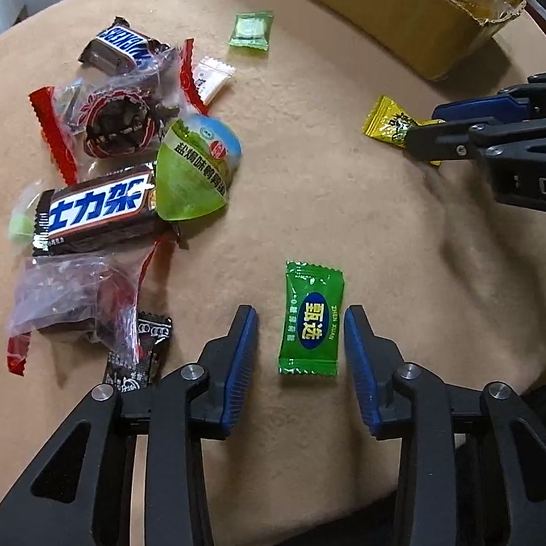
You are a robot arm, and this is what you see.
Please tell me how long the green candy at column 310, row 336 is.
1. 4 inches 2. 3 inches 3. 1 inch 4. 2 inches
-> 4. 2 inches
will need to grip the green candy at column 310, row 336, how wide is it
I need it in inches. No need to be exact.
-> 1 inch
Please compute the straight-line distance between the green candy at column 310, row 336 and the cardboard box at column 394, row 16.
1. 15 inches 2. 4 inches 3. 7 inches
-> 3. 7 inches
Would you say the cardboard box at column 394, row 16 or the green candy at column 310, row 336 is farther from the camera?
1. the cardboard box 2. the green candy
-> 1. the cardboard box
